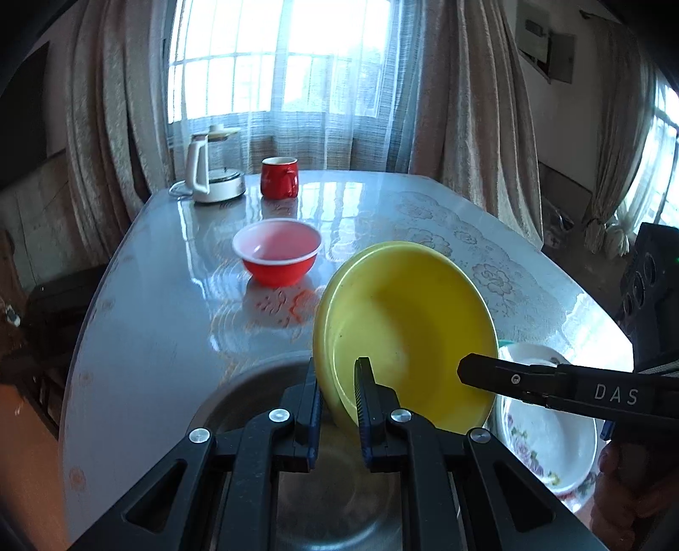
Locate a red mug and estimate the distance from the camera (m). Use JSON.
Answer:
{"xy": [279, 178], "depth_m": 0.504}

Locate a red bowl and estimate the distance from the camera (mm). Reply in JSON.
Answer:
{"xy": [278, 252], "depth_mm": 362}

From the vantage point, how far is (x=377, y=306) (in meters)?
0.152

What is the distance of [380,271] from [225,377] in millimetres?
174

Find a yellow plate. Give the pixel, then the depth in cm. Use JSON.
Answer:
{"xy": [408, 331], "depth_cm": 15.8}

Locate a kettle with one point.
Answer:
(212, 170)

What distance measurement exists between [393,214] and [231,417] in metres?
0.514

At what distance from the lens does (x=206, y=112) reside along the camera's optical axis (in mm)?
906

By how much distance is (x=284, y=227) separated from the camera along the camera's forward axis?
35.3cm

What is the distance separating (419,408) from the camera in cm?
14.1

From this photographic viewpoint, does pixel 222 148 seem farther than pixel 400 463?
Yes

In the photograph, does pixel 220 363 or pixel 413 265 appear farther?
pixel 220 363

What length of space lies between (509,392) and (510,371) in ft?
0.037

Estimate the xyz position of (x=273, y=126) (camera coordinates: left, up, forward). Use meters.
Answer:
(0.256, 0.679, 0.862)

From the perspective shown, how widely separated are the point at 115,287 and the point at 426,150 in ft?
3.837

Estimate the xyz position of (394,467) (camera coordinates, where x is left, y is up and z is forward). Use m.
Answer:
(-0.017, -0.051, 0.064)

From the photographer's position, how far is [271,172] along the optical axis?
0.497 meters

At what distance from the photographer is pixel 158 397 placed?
18.8cm

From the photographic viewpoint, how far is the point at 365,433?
0.235 ft

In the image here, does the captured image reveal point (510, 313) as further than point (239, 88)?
No

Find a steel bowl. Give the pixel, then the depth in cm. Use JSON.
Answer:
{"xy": [340, 509], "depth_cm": 14.3}

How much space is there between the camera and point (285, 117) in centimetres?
83.5
